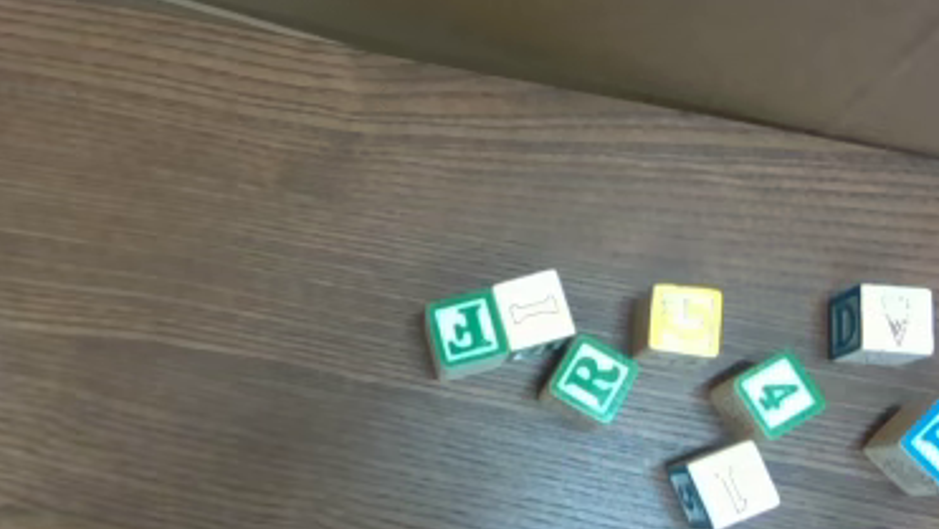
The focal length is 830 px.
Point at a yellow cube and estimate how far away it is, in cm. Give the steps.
Position in the image: (679, 315)
Opposite edges: (636, 319), (719, 322)
Size in pixels = sqrt((719 - 636)^2 + (322 - 319)^2) = 83 px
Real size: about 3.5 cm
Depth = focal length * real size / size in pixels = 830 * 3.5 / 83 = 35.0 cm
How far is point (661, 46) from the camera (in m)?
0.374
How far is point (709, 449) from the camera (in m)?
0.376
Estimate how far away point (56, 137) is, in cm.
40.9
